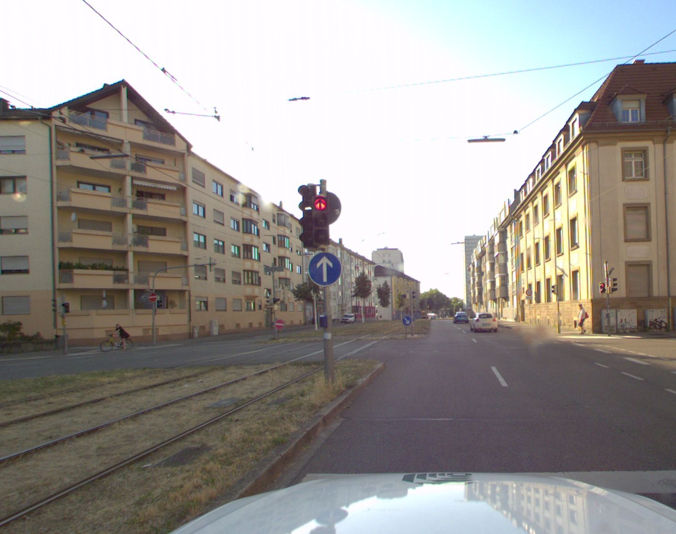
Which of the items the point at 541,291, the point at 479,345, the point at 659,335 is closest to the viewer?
the point at 479,345

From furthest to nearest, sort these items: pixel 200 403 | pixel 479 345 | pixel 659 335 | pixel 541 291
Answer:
pixel 541 291
pixel 659 335
pixel 479 345
pixel 200 403

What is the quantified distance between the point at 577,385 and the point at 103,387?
10.2 meters

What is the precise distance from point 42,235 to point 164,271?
7.61m

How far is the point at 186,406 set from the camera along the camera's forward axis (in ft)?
25.0

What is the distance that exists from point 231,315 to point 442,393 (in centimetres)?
4042

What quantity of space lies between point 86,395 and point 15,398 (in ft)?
3.60

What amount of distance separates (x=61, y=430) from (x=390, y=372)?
630 cm

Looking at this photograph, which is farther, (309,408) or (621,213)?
(621,213)

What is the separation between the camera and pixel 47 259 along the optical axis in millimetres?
35043

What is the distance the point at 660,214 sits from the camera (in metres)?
21.7

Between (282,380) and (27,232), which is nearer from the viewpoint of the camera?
(282,380)

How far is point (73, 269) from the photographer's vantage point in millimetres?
33680

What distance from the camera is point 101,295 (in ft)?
119

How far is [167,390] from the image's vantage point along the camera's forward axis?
9.61m

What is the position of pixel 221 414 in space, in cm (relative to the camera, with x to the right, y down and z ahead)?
(-168, 221, 678)

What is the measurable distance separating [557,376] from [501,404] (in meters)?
3.24

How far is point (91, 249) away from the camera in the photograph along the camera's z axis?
114ft

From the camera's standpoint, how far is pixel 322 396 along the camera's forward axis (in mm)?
7020

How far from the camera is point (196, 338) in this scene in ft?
128

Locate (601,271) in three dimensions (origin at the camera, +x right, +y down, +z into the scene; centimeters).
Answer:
(1530, 16, 2222)

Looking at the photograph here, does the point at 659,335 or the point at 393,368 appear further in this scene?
the point at 659,335

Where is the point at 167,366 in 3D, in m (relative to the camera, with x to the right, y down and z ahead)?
(-5.05, 3.12, 14.44)
